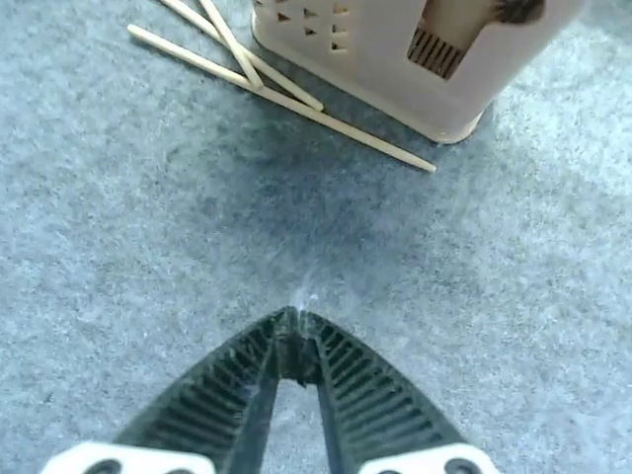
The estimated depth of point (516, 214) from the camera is 254 mm.
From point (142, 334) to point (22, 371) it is 64 mm.
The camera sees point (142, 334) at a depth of 238 mm.
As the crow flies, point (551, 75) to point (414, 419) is 252 mm.
